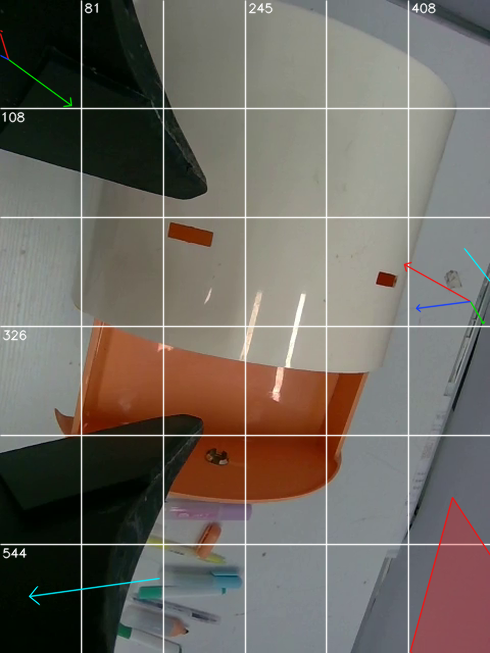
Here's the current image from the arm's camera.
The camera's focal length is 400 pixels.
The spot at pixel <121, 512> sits 7.6 centimeters from the camera.
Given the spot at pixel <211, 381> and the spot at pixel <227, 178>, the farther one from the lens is the spot at pixel <211, 381>.
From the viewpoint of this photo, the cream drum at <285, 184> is 19.0 centimeters away.
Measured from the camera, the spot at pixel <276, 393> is 30.4 centimeters away.
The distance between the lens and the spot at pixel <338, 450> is 30.1 centimeters.
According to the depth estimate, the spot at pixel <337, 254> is 20.5 centimeters from the camera.
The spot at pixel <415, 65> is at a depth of 19.5 centimeters.
